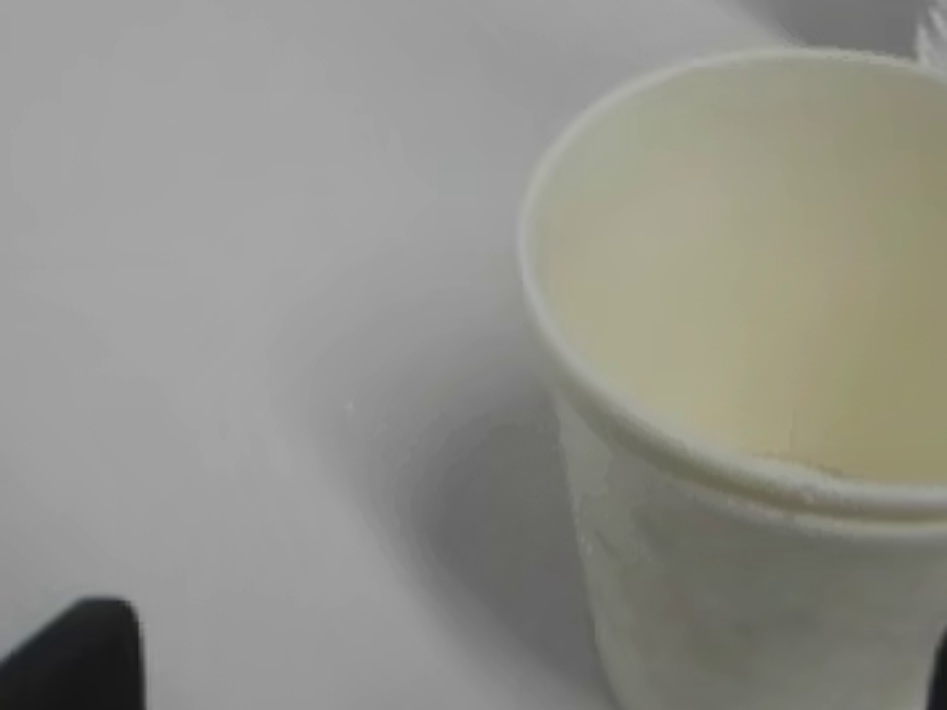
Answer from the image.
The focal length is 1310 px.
Query: Would an arrow drawn from the gripper pointing toward the pale yellowish paper cup aim to the left or right?
Result: right
Query: Nudging the pale yellowish paper cup sideways with fingers on its left side in the camera's view: away from the gripper or toward the gripper?
Result: away from the gripper
